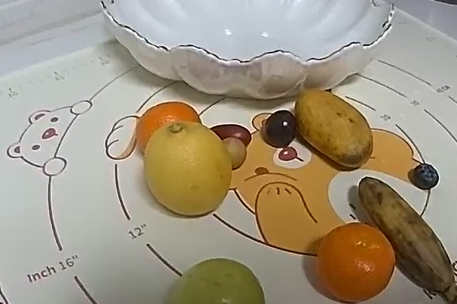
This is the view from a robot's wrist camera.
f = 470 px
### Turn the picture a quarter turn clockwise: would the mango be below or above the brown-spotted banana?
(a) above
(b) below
a

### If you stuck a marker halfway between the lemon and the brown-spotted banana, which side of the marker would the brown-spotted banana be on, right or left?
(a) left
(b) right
b

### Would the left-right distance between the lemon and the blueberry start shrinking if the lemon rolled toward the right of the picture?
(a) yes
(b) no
a

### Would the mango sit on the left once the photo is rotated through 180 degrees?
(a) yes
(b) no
a

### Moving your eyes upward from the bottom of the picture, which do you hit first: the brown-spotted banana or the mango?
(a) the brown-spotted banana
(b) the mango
a

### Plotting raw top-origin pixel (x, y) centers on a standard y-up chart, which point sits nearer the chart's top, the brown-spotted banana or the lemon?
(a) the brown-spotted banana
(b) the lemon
a

